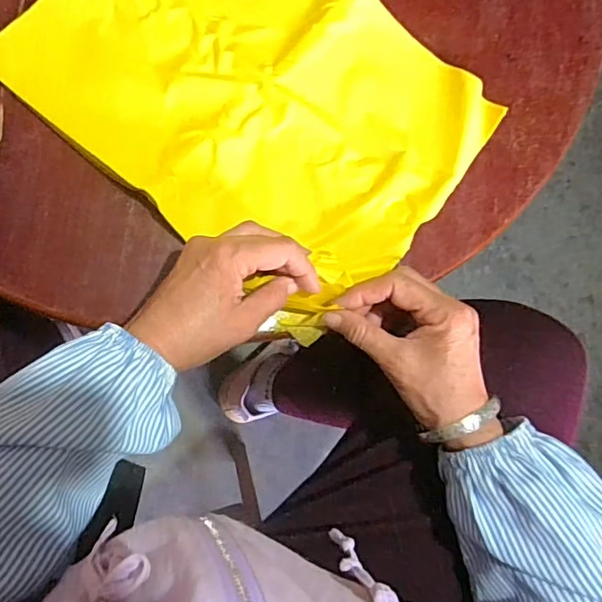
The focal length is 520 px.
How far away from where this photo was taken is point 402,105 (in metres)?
0.448

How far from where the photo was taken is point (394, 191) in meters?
0.431

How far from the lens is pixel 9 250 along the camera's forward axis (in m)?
0.356

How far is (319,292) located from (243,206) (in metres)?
0.090

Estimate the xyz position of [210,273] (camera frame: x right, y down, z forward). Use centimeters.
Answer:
(-6.0, -1.9, 33.1)

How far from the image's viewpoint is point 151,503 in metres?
0.839

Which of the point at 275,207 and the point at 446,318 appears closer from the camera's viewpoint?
the point at 446,318

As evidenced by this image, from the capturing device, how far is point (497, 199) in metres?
0.468

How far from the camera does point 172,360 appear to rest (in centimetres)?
31.9

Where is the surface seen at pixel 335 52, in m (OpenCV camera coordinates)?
(0.027, -0.207, 0.433)

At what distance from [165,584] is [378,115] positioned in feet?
1.229

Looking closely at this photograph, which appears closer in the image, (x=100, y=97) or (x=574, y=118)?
(x=100, y=97)

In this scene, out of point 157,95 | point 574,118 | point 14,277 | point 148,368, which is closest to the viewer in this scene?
point 148,368

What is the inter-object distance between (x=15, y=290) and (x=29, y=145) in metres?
0.112

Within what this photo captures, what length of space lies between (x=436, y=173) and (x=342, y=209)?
8.4 centimetres

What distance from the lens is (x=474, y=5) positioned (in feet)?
1.575

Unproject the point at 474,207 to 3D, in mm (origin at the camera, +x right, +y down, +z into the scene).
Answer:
(141, -80, 461)

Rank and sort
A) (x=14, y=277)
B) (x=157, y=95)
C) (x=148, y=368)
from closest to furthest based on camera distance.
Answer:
1. (x=148, y=368)
2. (x=14, y=277)
3. (x=157, y=95)

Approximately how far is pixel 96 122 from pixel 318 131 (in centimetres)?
17.7

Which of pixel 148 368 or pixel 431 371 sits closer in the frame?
pixel 148 368

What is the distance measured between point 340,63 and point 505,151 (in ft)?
0.534

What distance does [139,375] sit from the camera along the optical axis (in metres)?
0.304

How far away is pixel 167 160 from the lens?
0.383m
